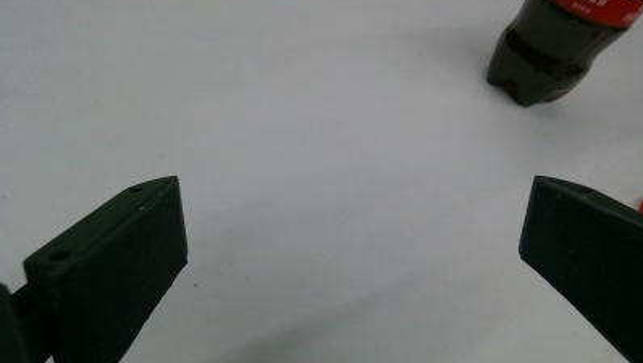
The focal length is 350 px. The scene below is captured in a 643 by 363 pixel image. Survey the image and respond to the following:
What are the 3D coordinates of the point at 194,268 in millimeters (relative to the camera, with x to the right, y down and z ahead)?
(-51, 35, 142)

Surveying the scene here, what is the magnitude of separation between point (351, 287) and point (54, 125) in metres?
0.157

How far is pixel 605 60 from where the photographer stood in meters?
0.292

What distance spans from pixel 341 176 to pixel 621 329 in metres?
0.125

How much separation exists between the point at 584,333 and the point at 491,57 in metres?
0.188

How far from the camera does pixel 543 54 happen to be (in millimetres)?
218

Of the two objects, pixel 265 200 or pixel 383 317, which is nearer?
pixel 383 317

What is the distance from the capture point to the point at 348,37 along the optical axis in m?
0.240

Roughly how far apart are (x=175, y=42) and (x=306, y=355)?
0.187 m

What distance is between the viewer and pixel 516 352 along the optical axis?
14.2 cm

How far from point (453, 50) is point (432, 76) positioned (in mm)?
39

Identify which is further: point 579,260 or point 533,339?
point 533,339

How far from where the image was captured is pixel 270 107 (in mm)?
196

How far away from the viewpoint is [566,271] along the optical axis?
0.262 ft

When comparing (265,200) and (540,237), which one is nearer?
(540,237)

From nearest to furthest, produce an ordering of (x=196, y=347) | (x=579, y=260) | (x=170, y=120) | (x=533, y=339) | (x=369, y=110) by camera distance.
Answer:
(x=579, y=260), (x=196, y=347), (x=533, y=339), (x=170, y=120), (x=369, y=110)

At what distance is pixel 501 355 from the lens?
0.459 feet

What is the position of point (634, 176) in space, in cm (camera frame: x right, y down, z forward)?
(20.0, -0.3, 21.7)

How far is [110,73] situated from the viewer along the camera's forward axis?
0.190 metres

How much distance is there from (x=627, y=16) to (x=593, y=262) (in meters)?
0.198

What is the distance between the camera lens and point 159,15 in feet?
0.729

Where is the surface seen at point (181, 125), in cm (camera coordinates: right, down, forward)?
(-7.0, -2.9, 17.9)

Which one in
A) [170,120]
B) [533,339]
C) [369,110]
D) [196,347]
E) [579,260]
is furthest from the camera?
[369,110]
